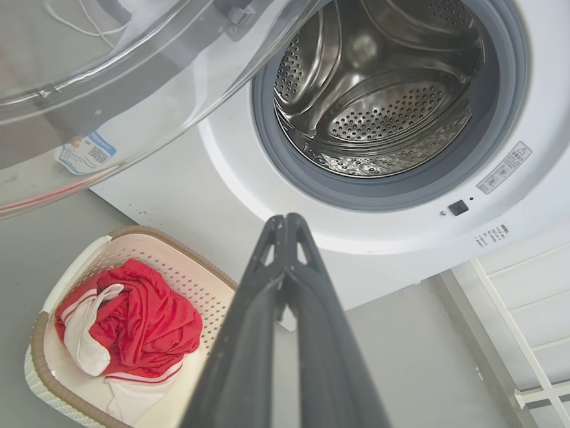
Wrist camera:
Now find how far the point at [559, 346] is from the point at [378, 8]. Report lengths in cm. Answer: 187 centimetres
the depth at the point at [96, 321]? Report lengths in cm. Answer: 43 centimetres
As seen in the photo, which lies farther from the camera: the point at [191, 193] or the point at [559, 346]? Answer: the point at [559, 346]
